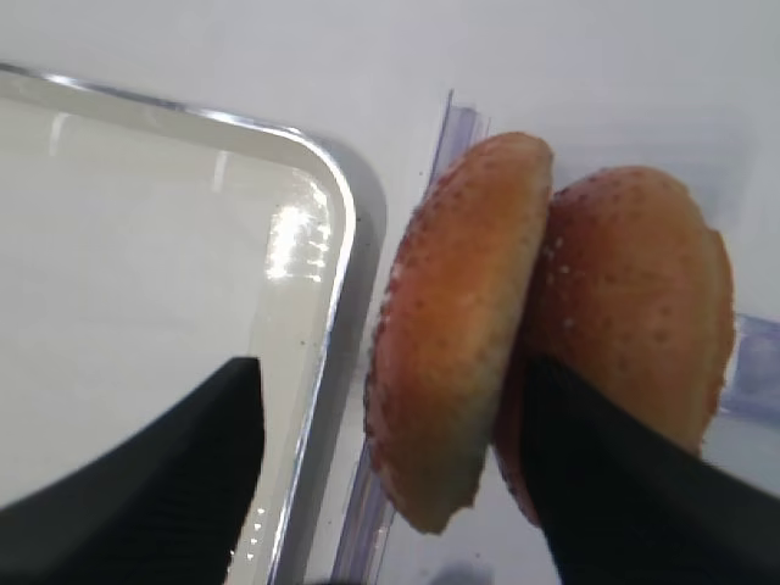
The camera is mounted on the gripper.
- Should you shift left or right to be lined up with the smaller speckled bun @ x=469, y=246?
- right
